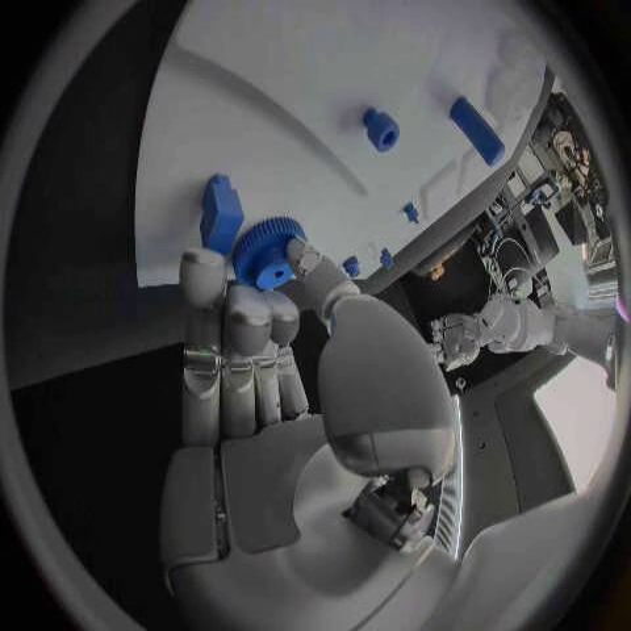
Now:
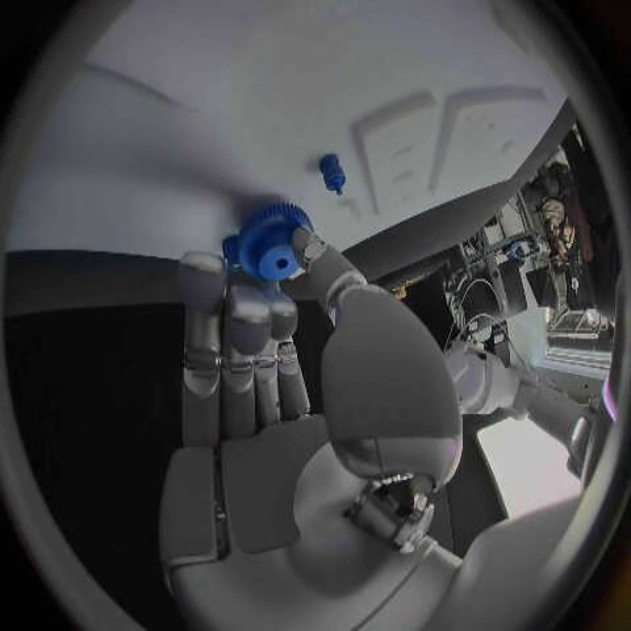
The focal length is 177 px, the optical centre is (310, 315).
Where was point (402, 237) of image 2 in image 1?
[440, 226]
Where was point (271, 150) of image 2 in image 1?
[386, 209]
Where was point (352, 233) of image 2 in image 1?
[410, 236]
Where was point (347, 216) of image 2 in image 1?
[409, 227]
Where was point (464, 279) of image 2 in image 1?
[496, 240]
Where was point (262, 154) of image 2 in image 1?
[382, 212]
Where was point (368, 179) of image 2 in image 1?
[423, 206]
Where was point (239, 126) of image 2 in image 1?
[379, 203]
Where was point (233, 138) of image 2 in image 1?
[374, 208]
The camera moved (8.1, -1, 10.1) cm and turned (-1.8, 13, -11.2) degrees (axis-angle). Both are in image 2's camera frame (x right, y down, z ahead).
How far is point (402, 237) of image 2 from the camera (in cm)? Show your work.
Same point in image 1: (440, 226)
Lens distortion: too large to triangulate
Depth by eye: about 28.6 cm
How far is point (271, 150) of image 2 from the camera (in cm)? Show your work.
Same point in image 1: (386, 209)
Lens distortion: too large to triangulate
Depth by eye: about 8.0 cm
